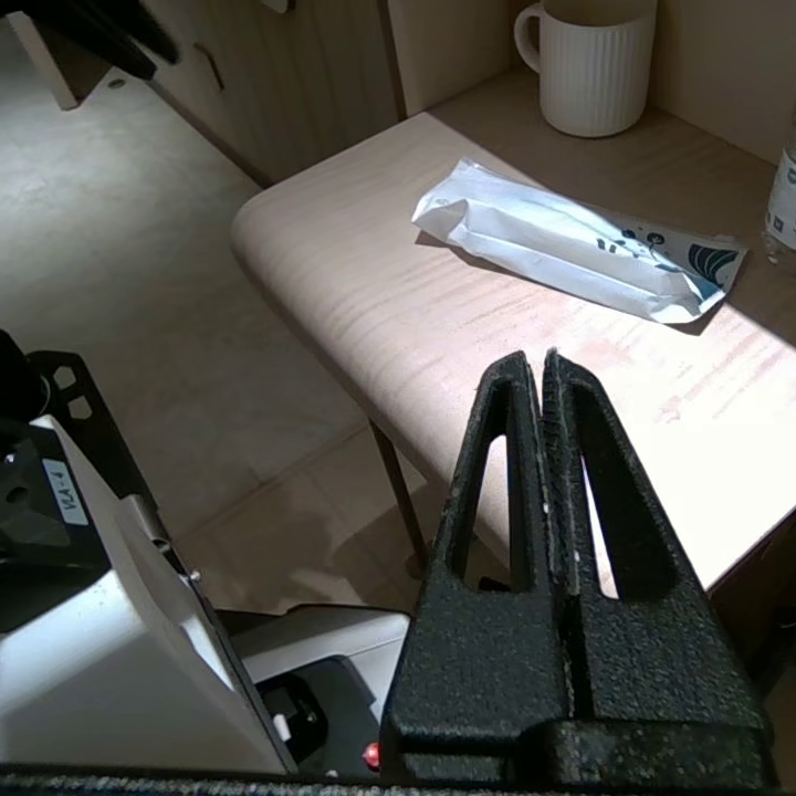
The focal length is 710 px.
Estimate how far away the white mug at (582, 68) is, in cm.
60.6
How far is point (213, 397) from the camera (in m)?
1.671
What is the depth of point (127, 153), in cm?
246.7
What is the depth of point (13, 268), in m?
2.129
